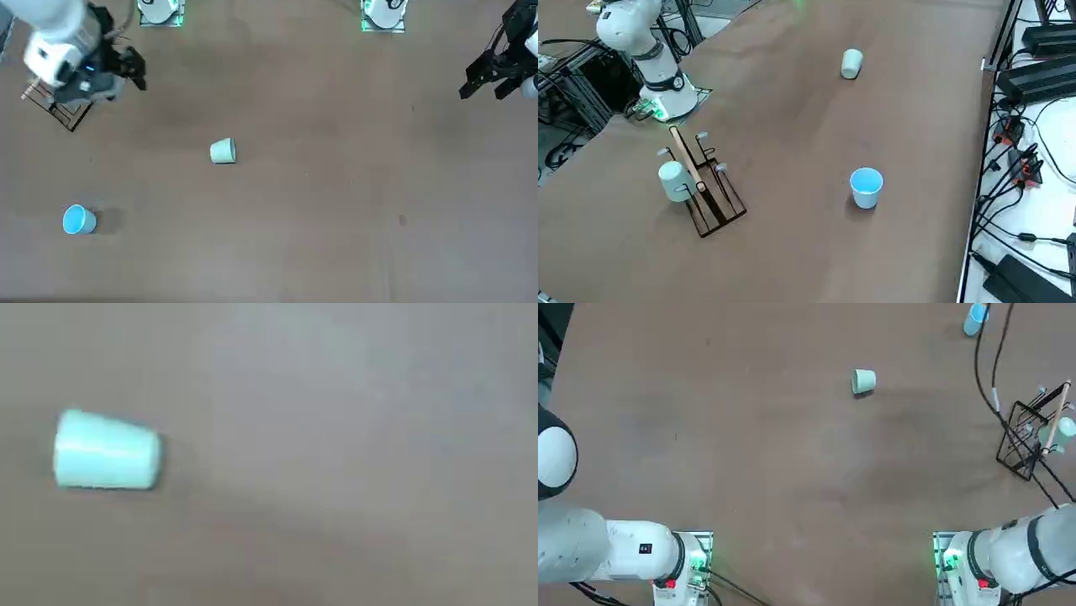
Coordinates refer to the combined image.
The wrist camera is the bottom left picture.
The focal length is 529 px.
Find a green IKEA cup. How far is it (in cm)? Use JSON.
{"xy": [106, 449], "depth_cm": 48.2}
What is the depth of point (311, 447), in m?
0.53
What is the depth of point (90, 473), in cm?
48.7
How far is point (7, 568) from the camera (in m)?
0.56
